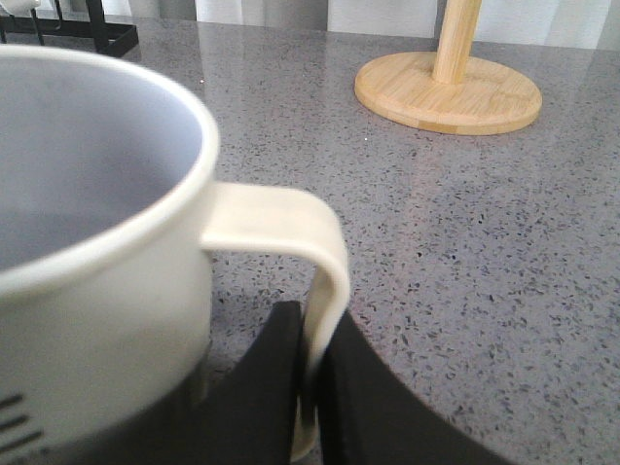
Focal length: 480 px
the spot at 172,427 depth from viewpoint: 7.0 centimetres.
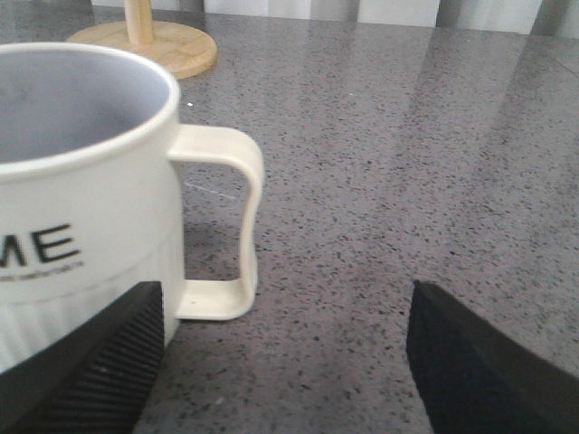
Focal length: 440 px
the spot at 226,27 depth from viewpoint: 49.8 centimetres.
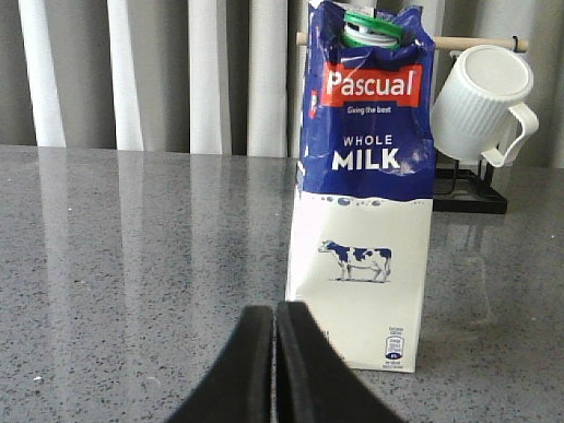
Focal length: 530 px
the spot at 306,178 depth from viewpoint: 27.2 centimetres.
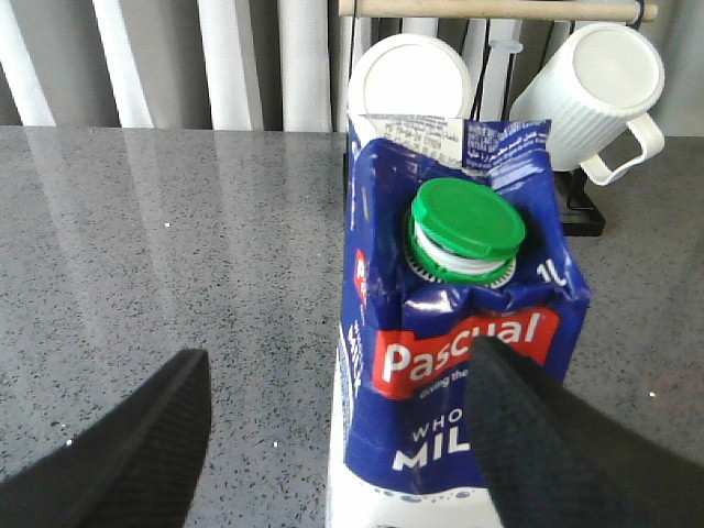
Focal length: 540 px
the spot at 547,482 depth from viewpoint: 8.0 centimetres.
